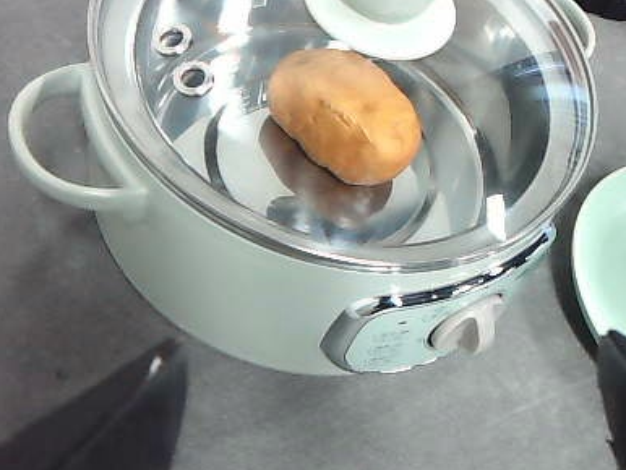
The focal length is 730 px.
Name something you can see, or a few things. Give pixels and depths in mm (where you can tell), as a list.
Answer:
- glass lid (190, 2)
- steamer (304, 260): 285 mm

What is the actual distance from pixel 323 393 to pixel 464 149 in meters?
0.170

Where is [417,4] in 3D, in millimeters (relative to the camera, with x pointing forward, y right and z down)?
(300, 43, -97)

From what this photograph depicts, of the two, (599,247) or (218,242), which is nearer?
(218,242)

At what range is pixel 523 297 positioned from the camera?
459mm

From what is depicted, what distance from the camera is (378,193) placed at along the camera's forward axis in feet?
1.416

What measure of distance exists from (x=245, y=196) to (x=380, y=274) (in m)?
0.146

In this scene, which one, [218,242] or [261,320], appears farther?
[261,320]

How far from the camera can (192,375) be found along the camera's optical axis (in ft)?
1.314

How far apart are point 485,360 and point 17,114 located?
27.9 centimetres

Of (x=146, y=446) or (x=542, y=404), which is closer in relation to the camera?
(x=146, y=446)

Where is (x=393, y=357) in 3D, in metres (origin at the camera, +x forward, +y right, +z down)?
(0.351, 0.038, 0.058)

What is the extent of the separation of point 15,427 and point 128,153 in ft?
0.513

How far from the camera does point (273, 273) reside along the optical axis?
29.8 cm

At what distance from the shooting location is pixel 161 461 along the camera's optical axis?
11.9 centimetres

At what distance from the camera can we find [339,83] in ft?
1.258

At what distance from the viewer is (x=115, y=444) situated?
0.104 metres

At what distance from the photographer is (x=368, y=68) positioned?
393 millimetres
